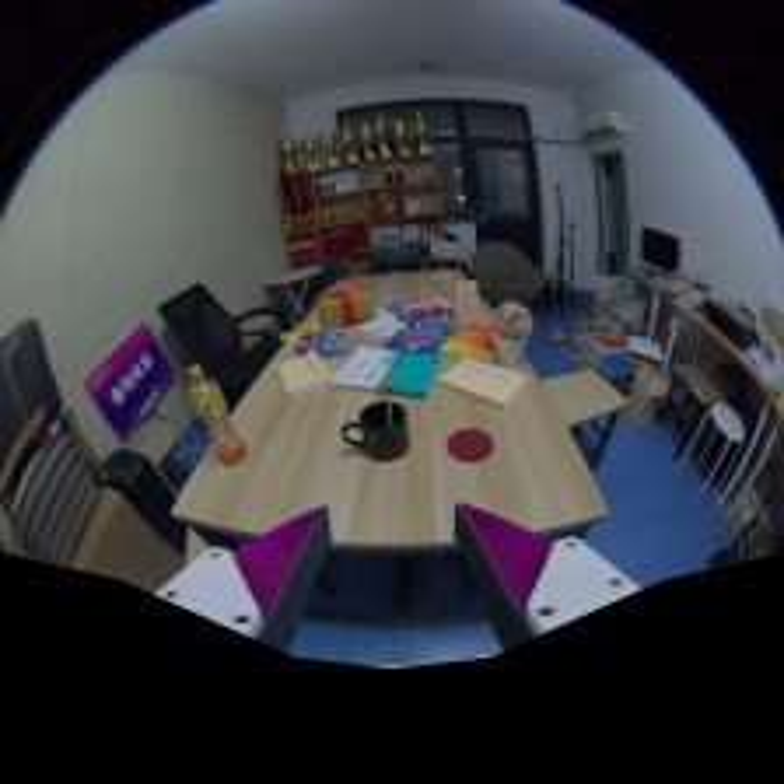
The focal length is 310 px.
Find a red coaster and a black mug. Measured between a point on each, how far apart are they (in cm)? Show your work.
Red coaster: at (467, 446), depth ≈ 58.1 cm
Black mug: at (386, 432), depth ≈ 53.7 cm
Offset in the image plane ≈ 16.0 cm
Depth offset = 58.1 − 53.7 = 4.4 cm
Total distance = √(offset in the image plane² + depth offset²) = √(16.0² + 4.4²) = 16.6 cm
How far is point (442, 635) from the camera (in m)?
0.809
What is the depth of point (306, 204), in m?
2.838
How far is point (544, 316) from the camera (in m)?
2.964
